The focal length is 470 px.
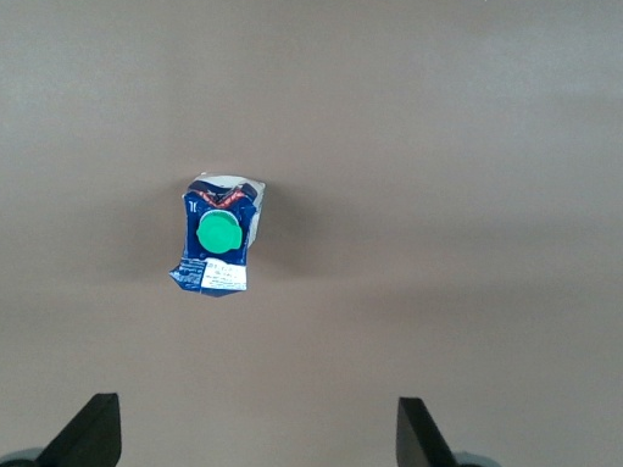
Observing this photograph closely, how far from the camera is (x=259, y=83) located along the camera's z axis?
0.528 meters

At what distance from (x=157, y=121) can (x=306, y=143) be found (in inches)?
6.70

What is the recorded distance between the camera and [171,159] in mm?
537

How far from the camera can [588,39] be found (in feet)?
1.794

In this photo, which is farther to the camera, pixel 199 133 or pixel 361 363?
pixel 361 363

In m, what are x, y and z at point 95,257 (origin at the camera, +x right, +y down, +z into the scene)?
(-0.258, 0.029, 0.553)

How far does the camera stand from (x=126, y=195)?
54.1 centimetres

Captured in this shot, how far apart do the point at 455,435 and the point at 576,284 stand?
0.839ft

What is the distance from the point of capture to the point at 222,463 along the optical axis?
0.625 meters

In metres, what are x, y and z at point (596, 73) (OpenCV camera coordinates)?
(0.330, -0.185, 0.556)

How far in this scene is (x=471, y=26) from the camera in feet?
1.750

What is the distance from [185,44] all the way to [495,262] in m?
0.448

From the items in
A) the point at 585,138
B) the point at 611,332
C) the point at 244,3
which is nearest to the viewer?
the point at 244,3

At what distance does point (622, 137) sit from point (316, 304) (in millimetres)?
419

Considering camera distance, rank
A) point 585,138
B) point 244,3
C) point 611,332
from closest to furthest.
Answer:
point 244,3 < point 585,138 < point 611,332

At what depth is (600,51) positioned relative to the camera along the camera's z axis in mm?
551

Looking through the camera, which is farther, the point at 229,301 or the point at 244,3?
the point at 229,301

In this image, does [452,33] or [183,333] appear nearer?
[452,33]

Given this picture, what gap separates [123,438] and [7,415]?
149 millimetres

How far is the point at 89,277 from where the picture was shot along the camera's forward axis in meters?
0.558

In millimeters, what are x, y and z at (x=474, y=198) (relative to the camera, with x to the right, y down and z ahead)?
(196, -43, 576)

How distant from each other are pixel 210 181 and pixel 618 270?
52.3 cm

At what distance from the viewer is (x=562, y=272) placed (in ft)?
1.985
